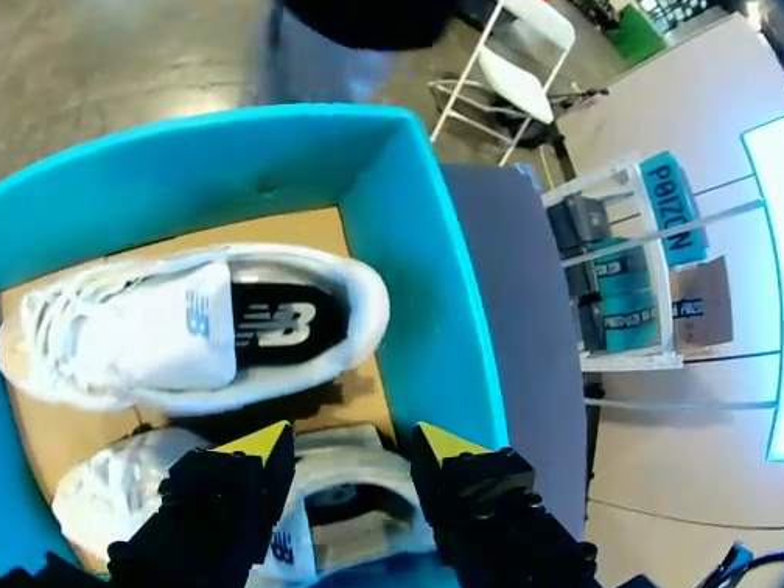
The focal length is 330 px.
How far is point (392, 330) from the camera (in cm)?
24.5
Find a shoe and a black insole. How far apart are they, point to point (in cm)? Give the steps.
Shoe: at (220, 327), depth ≈ 13.7 cm
Black insole: at (287, 322), depth ≈ 16.6 cm
Offset across the image ≈ 2.5 cm
Depth offset = 16.6 − 13.7 = 2.9 cm
Distance = √(offset across the image² + depth offset²) = √(2.5² + 2.9²) = 3.8 cm
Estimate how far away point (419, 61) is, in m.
1.45
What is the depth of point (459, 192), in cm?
35.5
